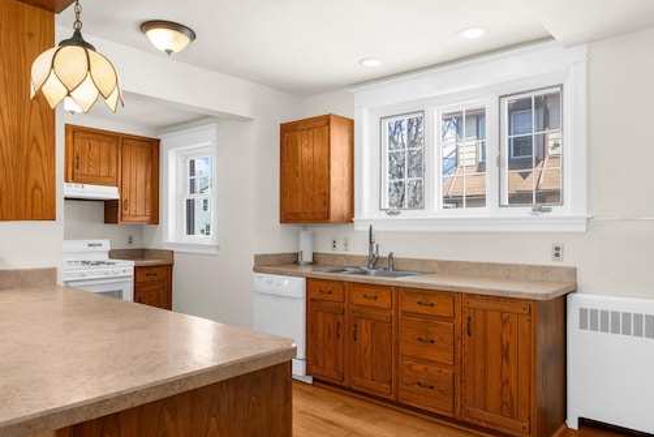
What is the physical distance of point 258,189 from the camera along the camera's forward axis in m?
4.24

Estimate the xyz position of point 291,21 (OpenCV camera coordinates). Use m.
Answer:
(-0.22, -1.21, 2.92)

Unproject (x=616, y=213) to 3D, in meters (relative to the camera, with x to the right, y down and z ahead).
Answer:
(1.73, -0.03, 2.70)

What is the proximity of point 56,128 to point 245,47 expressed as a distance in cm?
134

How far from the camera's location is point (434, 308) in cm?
287

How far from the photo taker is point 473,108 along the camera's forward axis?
3.49 meters

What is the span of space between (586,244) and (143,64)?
10.7ft

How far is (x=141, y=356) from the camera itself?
3.88 ft

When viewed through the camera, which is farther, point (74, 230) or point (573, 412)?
point (74, 230)

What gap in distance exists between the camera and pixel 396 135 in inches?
156

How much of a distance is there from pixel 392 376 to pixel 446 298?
27.0 inches

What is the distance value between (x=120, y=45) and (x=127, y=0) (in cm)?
73

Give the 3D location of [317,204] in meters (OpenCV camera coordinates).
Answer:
(-0.08, -0.12, 3.99)

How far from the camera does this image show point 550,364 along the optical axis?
2624 millimetres

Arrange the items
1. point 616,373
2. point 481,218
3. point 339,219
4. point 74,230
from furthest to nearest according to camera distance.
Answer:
1. point 74,230
2. point 339,219
3. point 481,218
4. point 616,373

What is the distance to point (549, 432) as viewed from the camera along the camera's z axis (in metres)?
2.60

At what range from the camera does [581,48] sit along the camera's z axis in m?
2.85

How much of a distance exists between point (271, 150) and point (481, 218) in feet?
6.68

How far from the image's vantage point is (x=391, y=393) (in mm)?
3082

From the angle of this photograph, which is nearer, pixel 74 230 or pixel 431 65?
pixel 431 65

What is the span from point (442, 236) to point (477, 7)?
1.60m

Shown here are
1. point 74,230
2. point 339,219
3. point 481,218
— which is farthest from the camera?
point 74,230

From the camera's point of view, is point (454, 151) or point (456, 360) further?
point (454, 151)
